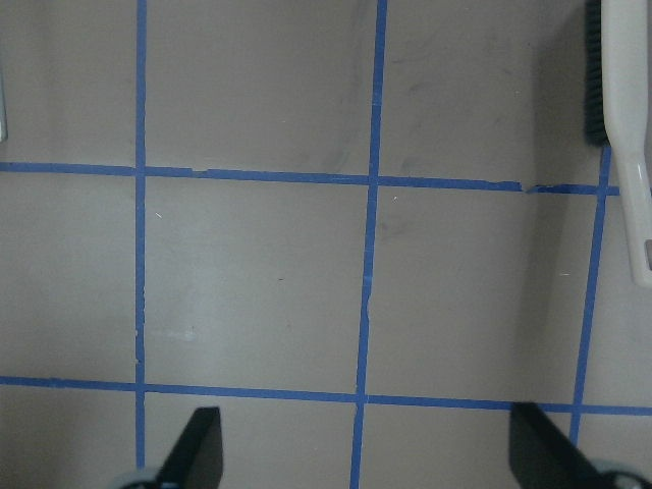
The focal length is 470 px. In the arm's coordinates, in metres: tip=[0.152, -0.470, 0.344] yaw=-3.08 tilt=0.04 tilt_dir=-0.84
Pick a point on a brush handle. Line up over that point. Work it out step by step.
Brush handle: at (616, 60)
Going straight down, the gripper lands at: (349, 279)
Gap right in the image ~ 0.243 m
Gap up in the image ~ 0.203 m
Image right, in the arm's axes = (cos(yaw), sin(yaw)) = (cos(-3.08), sin(-3.08)) = (-0.998, -0.062)
Image up, in the arm's axes = (-sin(yaw), cos(yaw)) = (0.062, -0.998)
Move = gap right * image right + gap up * image up = 0.243 * (-0.998, -0.062) + 0.203 * (0.062, -0.998) = (-0.230, -0.218) m
New position = tip + move = (0.152, -0.470) + (-0.230, -0.218) = (-0.078, -0.688) m
Distance to move = sqrt((-0.230)**2 + (-0.218)**2) = 0.317 m
Already lined up (within 0.02 m)? 0.317 >= 0.02, so no
